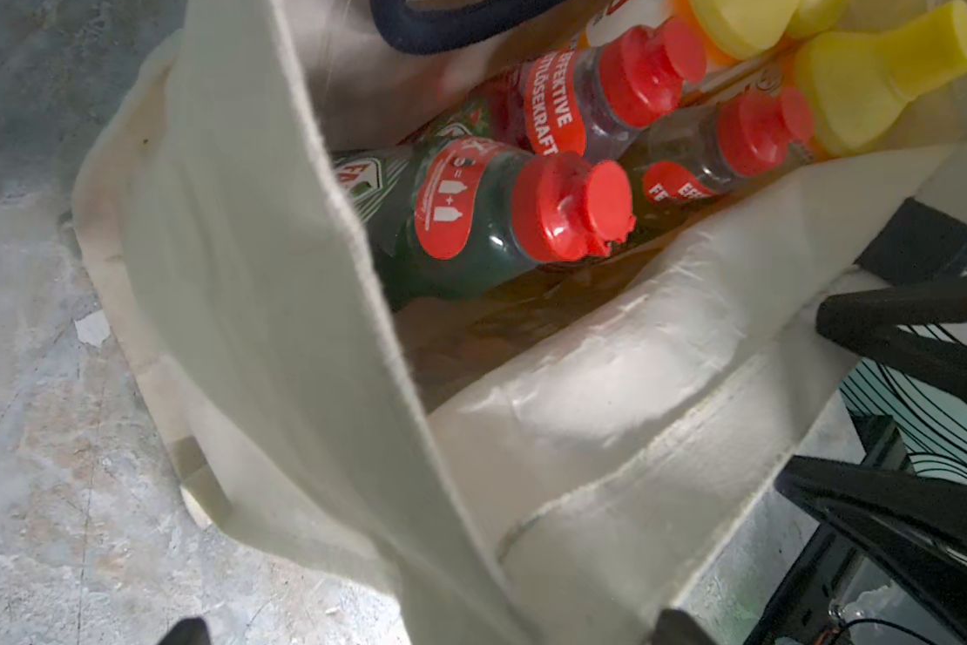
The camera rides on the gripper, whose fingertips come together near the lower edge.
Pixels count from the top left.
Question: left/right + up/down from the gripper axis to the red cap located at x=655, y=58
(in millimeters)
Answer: right: 78 millimeters and up: 67 millimeters

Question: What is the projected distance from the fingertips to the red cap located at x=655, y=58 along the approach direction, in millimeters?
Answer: around 150 millimeters

